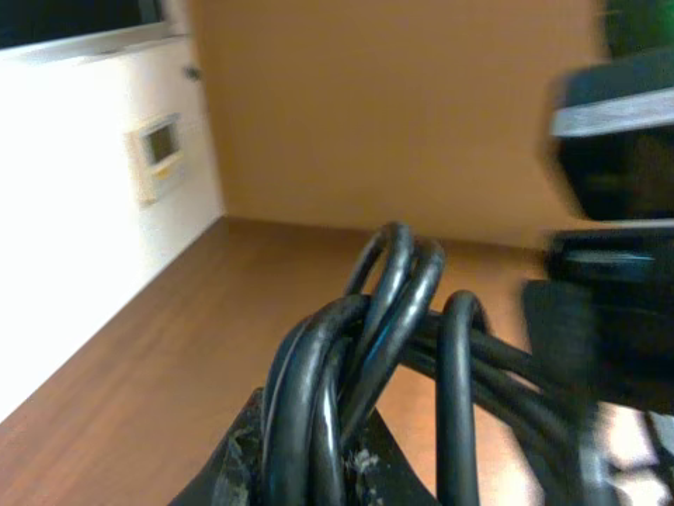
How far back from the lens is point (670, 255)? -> 5.6 inches
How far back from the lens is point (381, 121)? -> 32.8 inches
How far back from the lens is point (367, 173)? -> 35.0 inches
